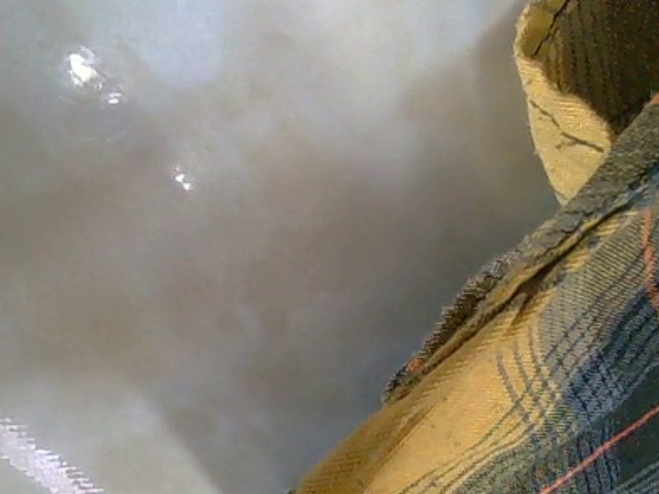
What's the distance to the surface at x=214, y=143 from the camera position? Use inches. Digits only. 3.8
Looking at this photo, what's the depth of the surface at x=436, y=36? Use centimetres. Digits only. 10.7
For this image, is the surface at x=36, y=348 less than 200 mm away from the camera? yes
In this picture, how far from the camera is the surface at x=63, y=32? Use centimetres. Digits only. 8.4
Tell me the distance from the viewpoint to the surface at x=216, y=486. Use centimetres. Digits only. 12.0
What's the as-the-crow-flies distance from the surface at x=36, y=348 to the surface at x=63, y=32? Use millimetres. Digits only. 45
